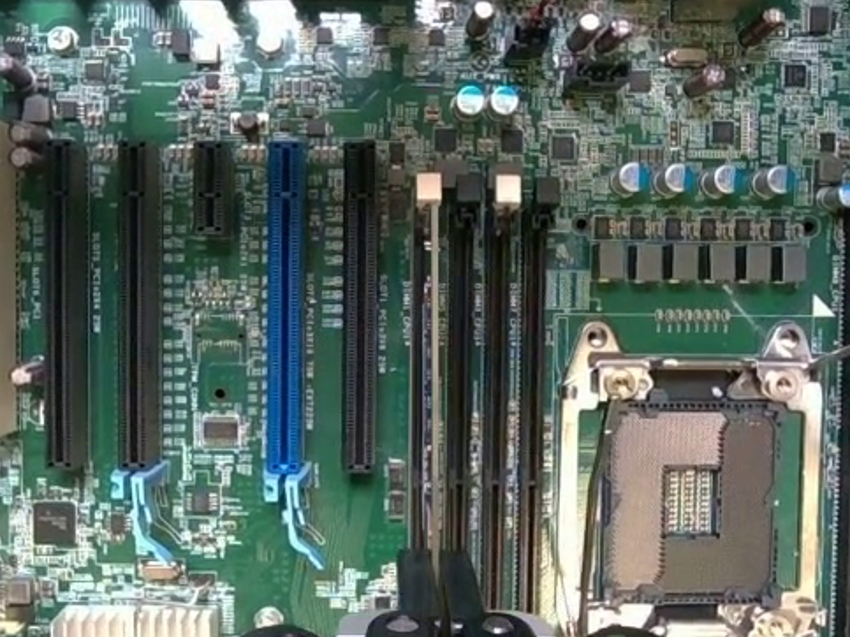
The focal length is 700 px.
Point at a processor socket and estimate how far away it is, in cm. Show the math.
Location: (690, 491)
Edge pixels: (556, 487), (822, 490)
Size in the image = √((822 - 556)² + (490 - 487)²) = 266 px
True size ≈ 7.9 cm
Depth = focal length × true size / size in the image = 700 × 7.9 / 266 = 20.8 cm
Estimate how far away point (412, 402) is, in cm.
19.8
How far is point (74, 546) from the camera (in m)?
0.198
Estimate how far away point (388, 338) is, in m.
0.198
